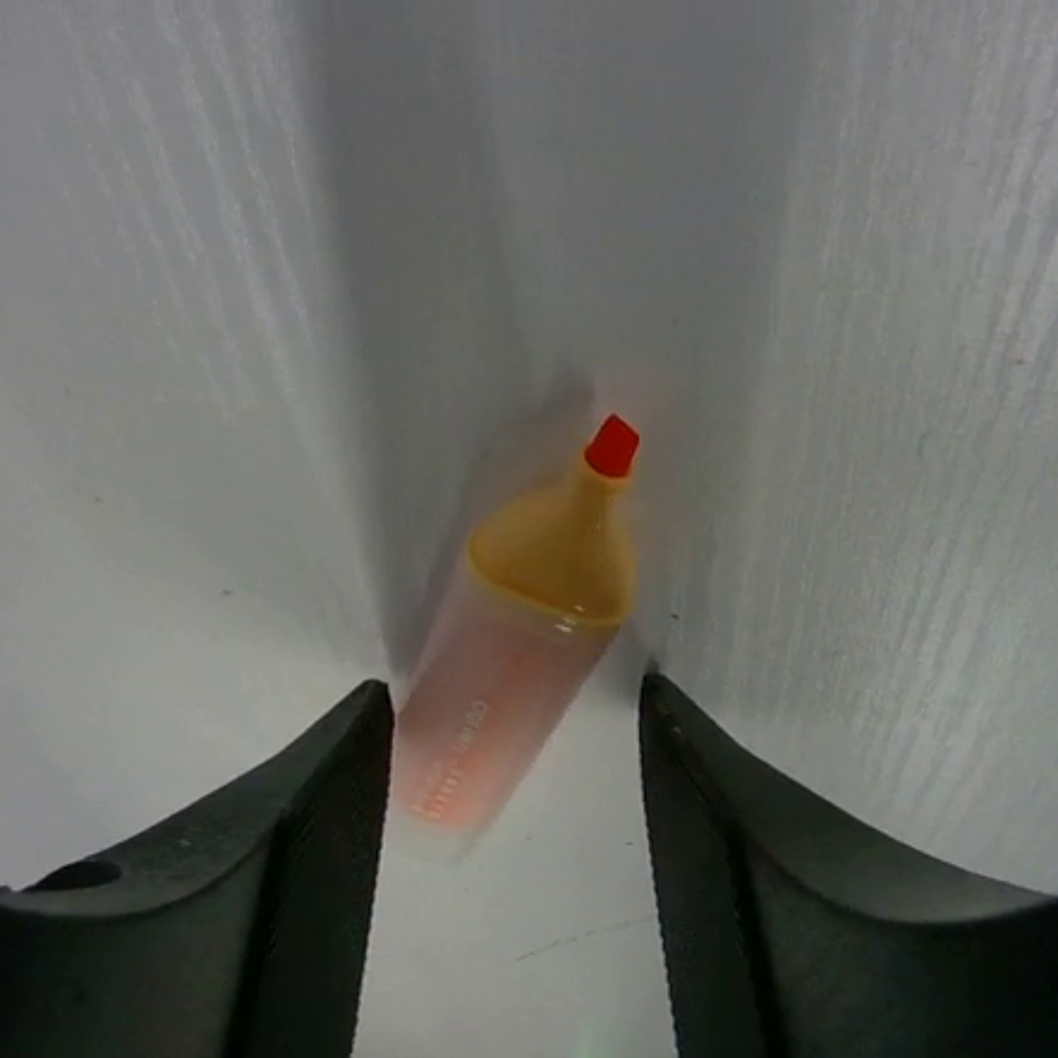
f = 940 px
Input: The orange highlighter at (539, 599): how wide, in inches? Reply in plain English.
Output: My estimate is 0.9 in.
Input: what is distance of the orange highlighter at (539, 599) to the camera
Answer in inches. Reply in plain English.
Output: I'd estimate 4.7 in.
